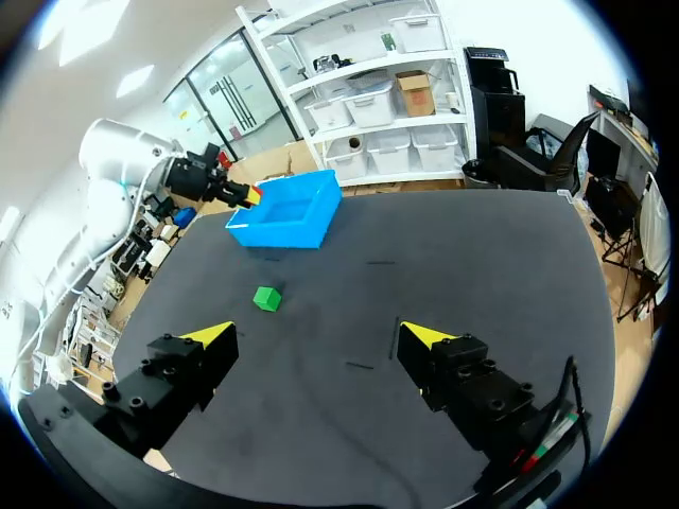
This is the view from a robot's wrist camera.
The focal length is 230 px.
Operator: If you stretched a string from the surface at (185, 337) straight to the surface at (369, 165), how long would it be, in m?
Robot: 1.69 metres
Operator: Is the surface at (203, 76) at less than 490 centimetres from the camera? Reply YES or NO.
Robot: YES
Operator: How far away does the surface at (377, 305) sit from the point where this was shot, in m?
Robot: 0.30 metres
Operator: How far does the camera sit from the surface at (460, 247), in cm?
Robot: 30 centimetres
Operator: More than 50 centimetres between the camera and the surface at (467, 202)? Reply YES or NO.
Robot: NO
